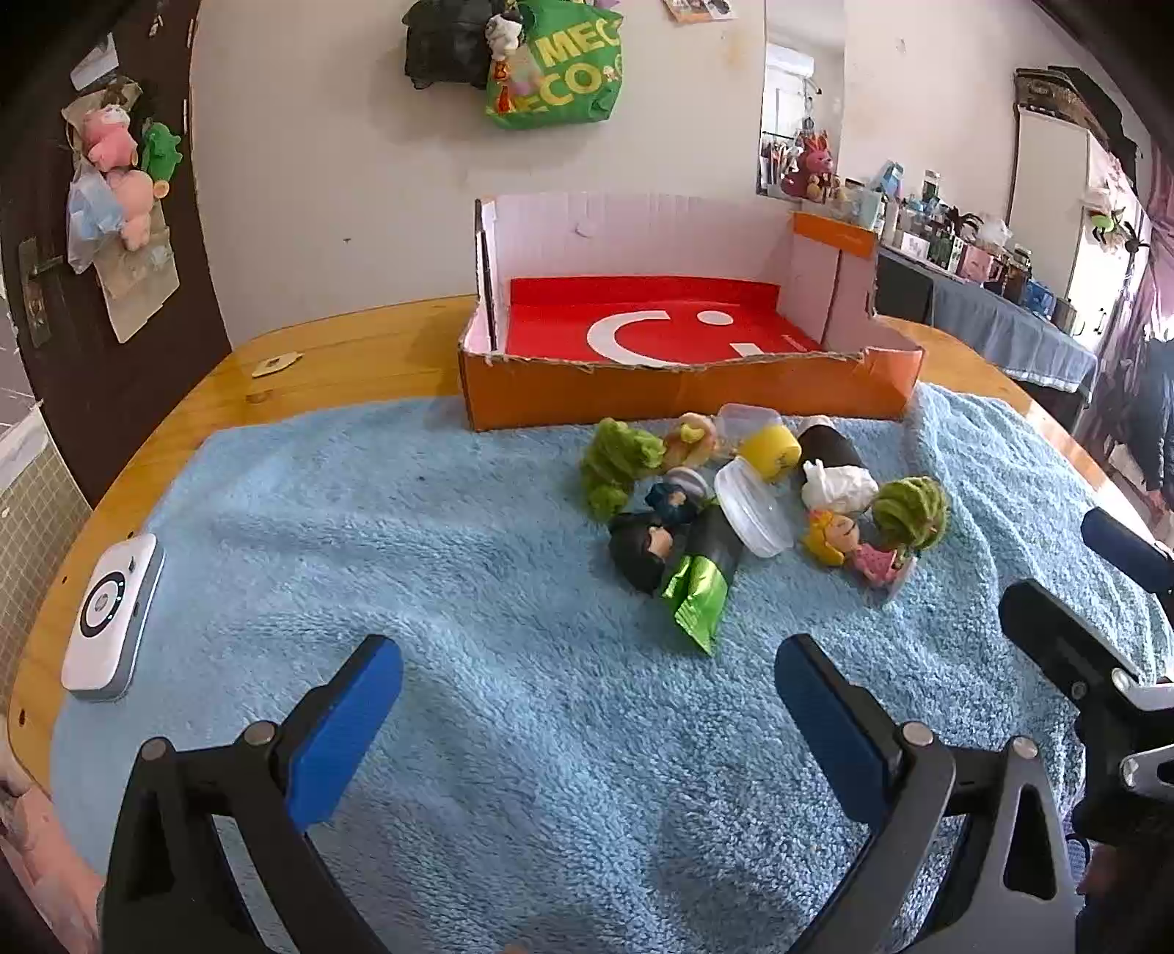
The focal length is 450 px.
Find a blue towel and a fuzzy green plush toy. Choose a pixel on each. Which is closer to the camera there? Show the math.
Blue towel: pixel (569, 780), depth: about 10.6 cm
Fuzzy green plush toy: pixel (621, 455), depth: about 17.1 cm
Compare the depths: 10.6 < 17.1
Closer: blue towel
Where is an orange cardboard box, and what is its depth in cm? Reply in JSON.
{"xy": [821, 263], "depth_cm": 30.3}
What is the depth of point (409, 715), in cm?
11.7
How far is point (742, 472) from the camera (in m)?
0.171
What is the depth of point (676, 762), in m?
0.111
